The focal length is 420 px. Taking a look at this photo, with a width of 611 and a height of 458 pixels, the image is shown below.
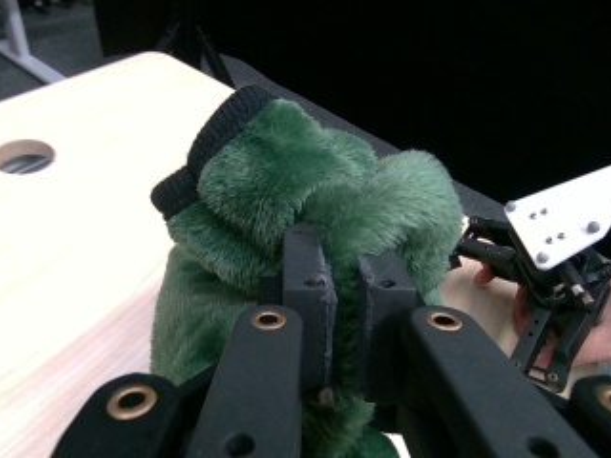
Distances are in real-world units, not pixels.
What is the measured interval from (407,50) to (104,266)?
972 mm

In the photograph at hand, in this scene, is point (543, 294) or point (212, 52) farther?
point (212, 52)

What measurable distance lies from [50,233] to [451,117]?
3.159 ft

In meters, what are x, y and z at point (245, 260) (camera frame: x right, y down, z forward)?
(-0.018, 0.010, 0.126)

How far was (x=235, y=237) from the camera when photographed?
133mm

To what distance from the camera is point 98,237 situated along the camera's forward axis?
32.6 centimetres

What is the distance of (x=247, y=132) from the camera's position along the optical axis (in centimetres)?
13.9

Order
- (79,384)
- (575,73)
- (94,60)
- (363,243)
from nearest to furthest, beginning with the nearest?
(363,243)
(79,384)
(575,73)
(94,60)

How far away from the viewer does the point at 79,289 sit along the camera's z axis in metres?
0.292

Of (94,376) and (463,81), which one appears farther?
(463,81)

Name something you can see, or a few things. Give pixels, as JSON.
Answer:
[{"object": "dark ribbed cuff", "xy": [205, 144]}]

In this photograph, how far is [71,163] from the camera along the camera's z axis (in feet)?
1.224

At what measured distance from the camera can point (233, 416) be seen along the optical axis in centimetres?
5.2

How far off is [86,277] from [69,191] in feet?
0.312

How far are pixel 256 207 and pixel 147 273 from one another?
222mm

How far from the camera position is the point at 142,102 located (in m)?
0.461

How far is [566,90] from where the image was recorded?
86.0 cm

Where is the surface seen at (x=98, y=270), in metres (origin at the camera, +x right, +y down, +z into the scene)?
(-0.156, 0.031, 0.306)
